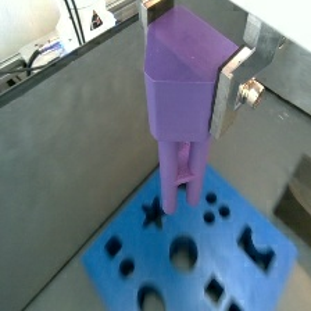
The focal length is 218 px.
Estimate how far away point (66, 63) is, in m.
0.36
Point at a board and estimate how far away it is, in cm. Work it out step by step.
Position in the image: (229, 264)
Endpoints: (95, 239), (288, 239)
Apparent span = 288 - 95 = 193 px
Real span ~ 29.1 cm
Depth = focal length * real span / apparent span = 218 * 29.1 / 193 = 32.9 cm
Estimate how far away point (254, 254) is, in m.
0.33
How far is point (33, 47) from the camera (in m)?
0.67
